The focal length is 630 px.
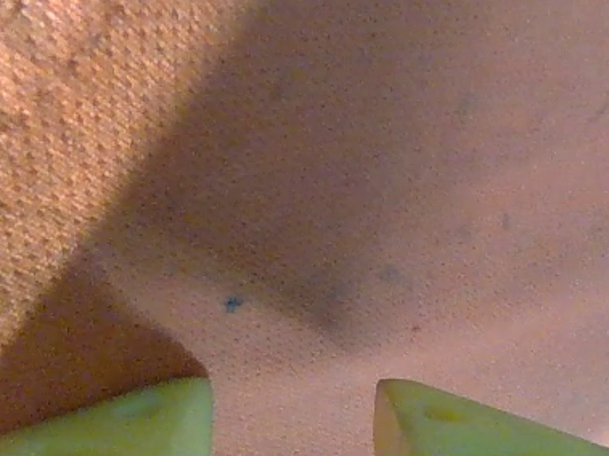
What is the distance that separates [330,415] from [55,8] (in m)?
0.085

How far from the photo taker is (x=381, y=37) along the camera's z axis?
0.077m

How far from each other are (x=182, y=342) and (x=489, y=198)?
56 mm

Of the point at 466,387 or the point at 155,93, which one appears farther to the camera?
the point at 466,387

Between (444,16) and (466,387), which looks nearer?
(444,16)

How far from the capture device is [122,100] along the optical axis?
0.208ft

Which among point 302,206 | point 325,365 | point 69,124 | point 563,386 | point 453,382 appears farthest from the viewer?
point 563,386

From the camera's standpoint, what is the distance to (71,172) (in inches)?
2.55

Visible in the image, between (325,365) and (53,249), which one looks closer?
(53,249)

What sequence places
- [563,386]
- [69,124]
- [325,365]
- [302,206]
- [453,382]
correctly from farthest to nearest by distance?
[563,386] > [453,382] > [325,365] > [302,206] > [69,124]

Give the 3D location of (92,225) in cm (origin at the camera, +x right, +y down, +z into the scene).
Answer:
(-2.4, 0.0, 6.9)

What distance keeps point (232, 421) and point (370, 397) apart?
3.0 centimetres

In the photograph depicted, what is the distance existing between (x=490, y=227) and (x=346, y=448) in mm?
51

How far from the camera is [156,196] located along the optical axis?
0.072 meters

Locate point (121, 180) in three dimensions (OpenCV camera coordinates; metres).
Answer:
(-0.020, -0.005, 0.068)

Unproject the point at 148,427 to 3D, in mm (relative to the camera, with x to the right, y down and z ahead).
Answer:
(-18, 23, 74)

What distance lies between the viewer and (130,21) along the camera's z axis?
59 millimetres

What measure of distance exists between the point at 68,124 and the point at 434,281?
0.070 metres

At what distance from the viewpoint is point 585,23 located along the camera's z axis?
9.6cm

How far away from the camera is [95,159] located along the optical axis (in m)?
0.065

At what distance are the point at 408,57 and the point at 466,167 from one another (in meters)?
0.025

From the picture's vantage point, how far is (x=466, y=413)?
79 millimetres

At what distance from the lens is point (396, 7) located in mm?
75
